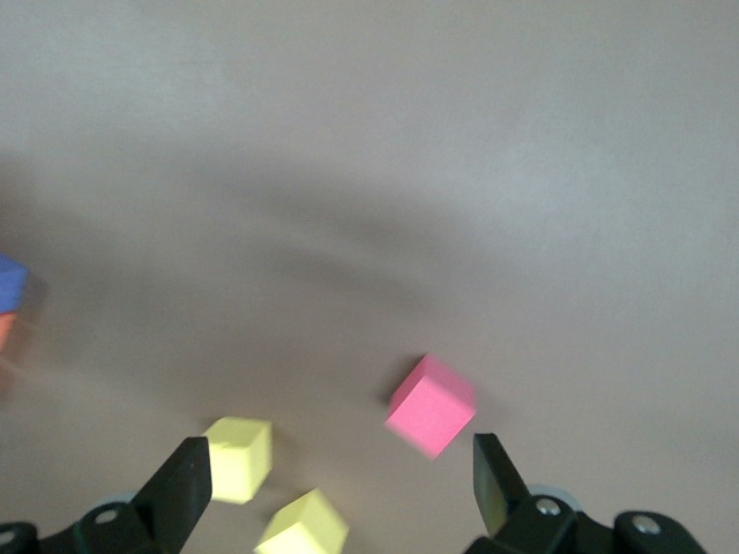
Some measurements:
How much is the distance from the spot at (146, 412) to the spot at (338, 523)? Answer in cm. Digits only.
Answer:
26.7
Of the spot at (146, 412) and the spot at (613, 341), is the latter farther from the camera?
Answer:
no
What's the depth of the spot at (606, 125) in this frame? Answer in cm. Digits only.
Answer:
39.7
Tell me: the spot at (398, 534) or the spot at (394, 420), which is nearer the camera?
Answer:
spot at (394, 420)
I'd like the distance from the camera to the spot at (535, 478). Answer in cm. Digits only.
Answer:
46.9
